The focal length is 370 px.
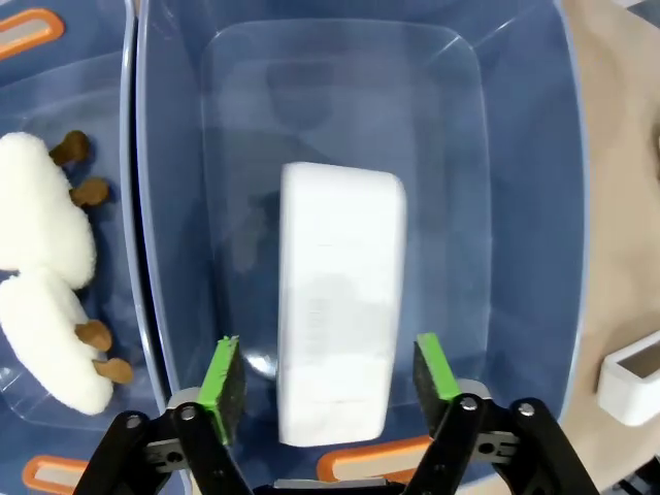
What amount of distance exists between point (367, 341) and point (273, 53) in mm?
171

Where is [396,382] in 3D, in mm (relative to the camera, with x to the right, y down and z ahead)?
(47, 90, 249)

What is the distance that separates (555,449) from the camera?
7.7cm

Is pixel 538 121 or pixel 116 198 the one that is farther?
pixel 116 198

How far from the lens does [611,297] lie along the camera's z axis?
28.1 centimetres

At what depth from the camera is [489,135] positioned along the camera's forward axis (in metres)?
0.225

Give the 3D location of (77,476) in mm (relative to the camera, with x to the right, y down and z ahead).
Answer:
(-166, 148, 173)

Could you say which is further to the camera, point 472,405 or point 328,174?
point 328,174

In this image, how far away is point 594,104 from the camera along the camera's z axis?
0.813ft

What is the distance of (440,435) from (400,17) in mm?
230

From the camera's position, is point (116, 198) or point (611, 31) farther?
point (611, 31)

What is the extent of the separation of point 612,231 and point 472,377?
18.6 centimetres

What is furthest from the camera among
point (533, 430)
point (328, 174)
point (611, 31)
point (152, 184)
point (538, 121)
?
point (611, 31)

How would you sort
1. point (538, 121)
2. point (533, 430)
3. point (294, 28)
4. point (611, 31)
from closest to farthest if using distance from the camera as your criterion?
point (533, 430)
point (538, 121)
point (294, 28)
point (611, 31)

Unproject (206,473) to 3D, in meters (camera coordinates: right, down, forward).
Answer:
(-0.029, 0.052, 0.074)

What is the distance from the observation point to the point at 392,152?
22.4 cm

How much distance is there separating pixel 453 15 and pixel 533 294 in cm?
18.0

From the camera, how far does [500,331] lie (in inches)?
9.21

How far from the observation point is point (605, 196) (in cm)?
26.3

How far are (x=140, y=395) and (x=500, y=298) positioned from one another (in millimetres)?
257

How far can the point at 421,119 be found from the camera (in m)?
0.222

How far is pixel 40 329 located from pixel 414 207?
232 millimetres

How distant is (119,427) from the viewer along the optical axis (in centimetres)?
8.9
